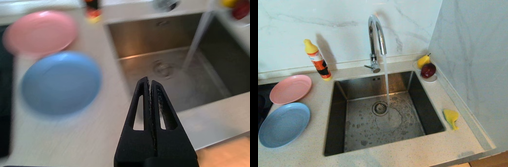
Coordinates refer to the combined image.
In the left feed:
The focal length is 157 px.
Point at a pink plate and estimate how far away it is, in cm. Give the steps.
Location: (40, 31)
Edges: (4, 46), (75, 22)
Size in the image = √((75 − 4)² + (46 − 22)²) = 75 px
Actual size ≈ 22.5 cm
Distance = focal length × actual size ÷ size in the image = 157 × 22.5 ÷ 75 = 47.1 cm
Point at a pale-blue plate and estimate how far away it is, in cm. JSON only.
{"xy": [60, 81], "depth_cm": 43.8}
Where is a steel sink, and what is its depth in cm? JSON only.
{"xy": [232, 61], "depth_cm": 65.4}
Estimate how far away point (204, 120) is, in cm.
41.2
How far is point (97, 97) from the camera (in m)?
0.421
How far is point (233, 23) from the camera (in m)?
0.628
